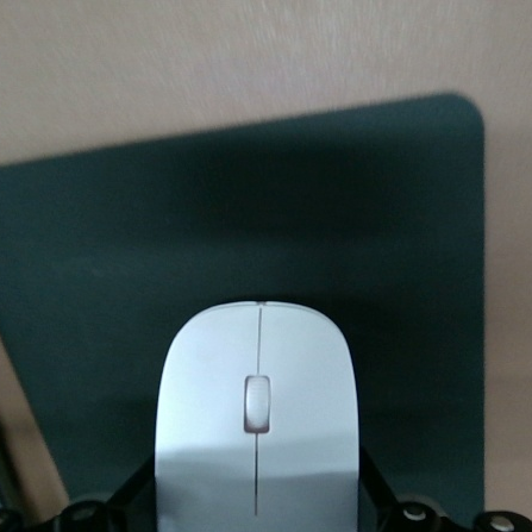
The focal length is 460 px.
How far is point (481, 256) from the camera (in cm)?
14.3
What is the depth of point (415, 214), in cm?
13.9
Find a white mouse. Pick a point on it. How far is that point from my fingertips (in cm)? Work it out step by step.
Where the fingertips would meet: at (261, 465), depth: about 16.4 cm
White mouse: at (256, 437), depth: about 13.1 cm
Ahead = object depth - fingertip depth = 13.1 - 16.4 = -3.3 cm
Right of the fingertips: about 0.1 cm
Down from the fingertips: about -2.1 cm
Total distance = sqrt(ahead^2 + right^2 + down^2) = sqrt((-3.3)^2 + 0.1^2 + (-2.1)^2) = 3.9 cm
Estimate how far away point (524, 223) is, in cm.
13.9
